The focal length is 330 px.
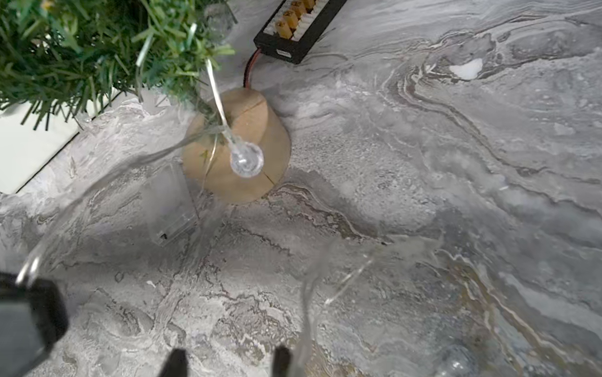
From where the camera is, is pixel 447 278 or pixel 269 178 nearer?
pixel 447 278

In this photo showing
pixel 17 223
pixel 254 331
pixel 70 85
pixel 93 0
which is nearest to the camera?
pixel 93 0

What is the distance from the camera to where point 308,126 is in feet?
1.08

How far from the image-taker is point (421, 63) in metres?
0.31

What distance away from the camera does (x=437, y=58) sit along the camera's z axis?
307 millimetres

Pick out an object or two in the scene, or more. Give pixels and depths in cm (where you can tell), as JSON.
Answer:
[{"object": "clear rectangular battery box", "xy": [167, 207]}, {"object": "red lead", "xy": [250, 68], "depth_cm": 39.8}, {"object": "string lights", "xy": [247, 160]}]

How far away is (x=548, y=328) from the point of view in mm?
208

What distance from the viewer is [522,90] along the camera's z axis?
27.0 centimetres

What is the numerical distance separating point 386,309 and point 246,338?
107 mm

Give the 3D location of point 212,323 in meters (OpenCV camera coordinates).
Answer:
(-0.076, 0.107, 0.274)

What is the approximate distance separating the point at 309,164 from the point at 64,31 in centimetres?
21.4

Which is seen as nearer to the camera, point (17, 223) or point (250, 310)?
point (250, 310)

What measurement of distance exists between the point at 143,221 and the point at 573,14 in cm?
41.3

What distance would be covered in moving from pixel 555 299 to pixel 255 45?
34.2cm

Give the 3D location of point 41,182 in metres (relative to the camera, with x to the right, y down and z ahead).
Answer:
(-0.442, -0.009, 0.490)

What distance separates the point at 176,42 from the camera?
0.501 ft

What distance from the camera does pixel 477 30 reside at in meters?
0.30

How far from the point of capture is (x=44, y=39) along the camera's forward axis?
0.14 m
